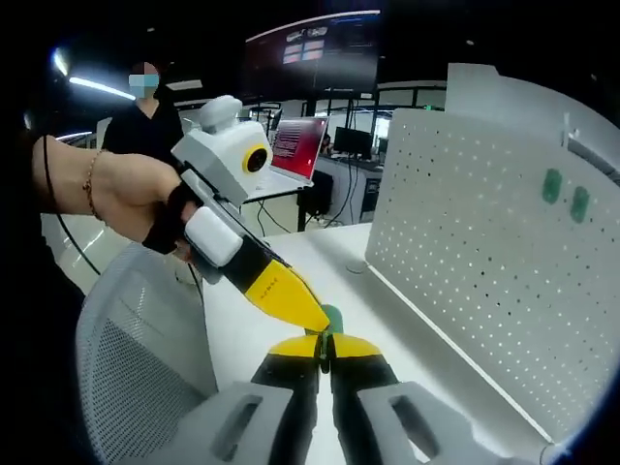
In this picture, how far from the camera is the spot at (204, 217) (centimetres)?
9.4 centimetres
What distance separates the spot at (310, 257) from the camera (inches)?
20.2 inches
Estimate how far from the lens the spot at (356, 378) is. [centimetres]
6.3 centimetres
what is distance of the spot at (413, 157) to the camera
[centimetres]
33.1 centimetres
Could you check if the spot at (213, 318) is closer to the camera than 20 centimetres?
nope
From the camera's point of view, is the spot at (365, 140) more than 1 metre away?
yep
